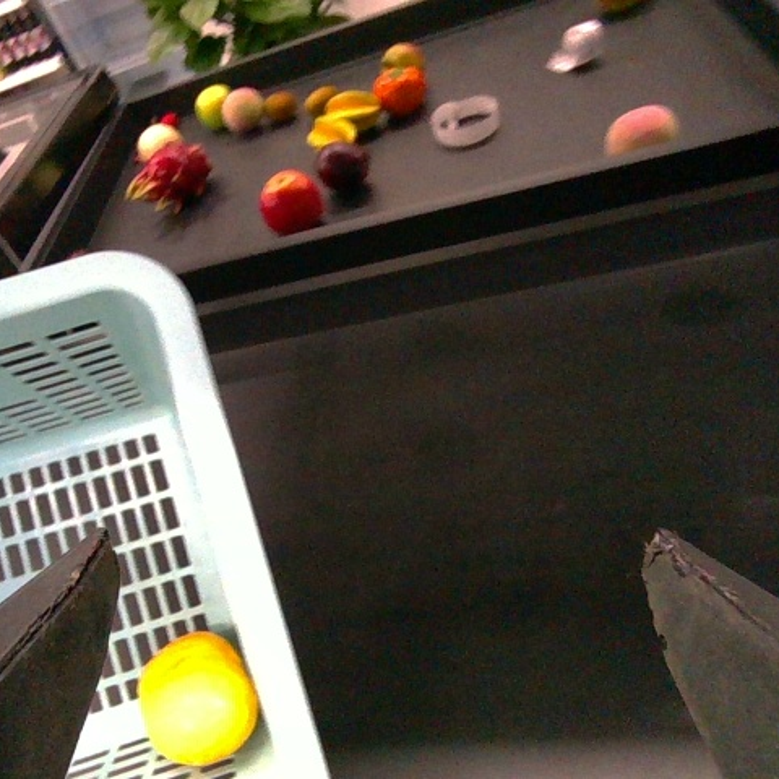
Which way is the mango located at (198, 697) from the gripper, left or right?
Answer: left
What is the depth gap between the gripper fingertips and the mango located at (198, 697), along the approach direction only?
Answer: 5.8 in
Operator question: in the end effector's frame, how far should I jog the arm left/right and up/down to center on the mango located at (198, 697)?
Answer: left: 2.7 in, down: 9.8 in
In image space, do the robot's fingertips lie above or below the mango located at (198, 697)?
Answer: above
